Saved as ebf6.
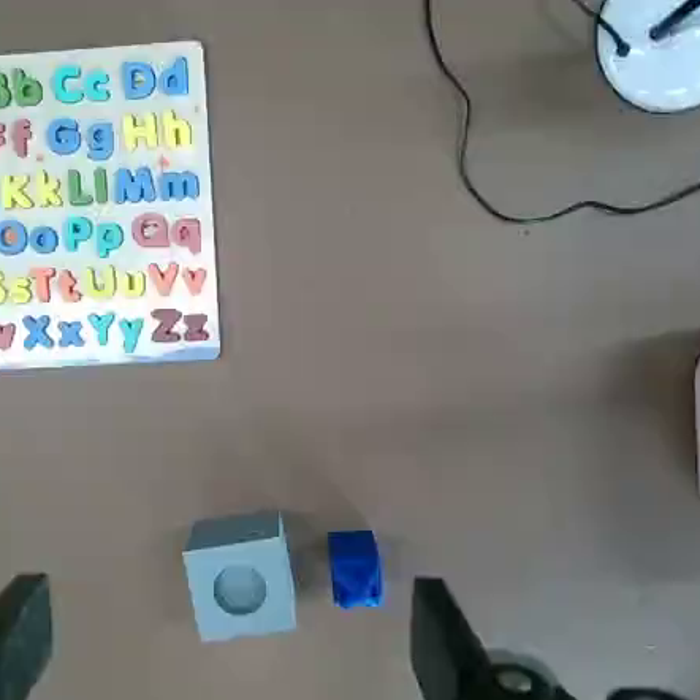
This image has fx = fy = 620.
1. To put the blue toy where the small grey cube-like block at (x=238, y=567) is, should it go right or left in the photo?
left
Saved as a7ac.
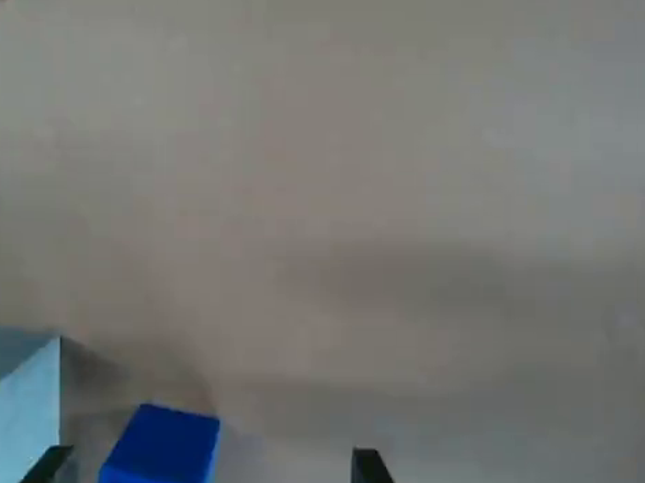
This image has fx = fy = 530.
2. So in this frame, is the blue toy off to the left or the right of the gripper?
left
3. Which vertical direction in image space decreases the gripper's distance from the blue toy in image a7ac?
down
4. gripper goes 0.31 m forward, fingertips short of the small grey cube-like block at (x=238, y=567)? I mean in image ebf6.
yep
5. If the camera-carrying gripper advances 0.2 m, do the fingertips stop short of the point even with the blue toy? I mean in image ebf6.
yep
